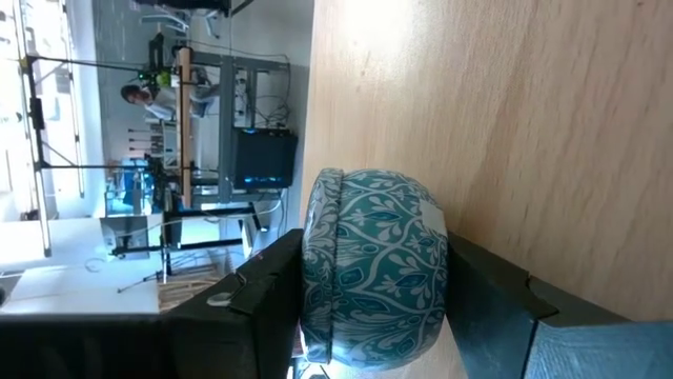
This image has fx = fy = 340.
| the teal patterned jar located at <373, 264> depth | 8.5cm |
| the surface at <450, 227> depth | 10.9cm |
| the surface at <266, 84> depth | 295.8cm |
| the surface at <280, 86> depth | 272.1cm |
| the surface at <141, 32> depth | 318.6cm |
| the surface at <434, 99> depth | 11.2cm |
